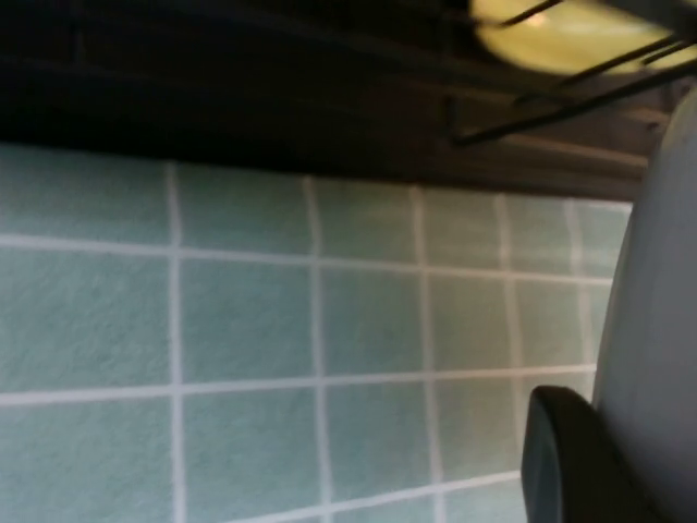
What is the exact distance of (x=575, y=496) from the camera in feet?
0.263

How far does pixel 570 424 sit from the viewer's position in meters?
0.098

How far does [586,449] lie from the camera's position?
9.1cm

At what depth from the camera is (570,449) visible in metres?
0.091

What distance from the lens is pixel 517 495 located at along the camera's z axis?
309 millimetres

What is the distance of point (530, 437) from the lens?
0.113 m

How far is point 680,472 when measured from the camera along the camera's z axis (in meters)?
0.099

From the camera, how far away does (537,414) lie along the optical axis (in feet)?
0.356
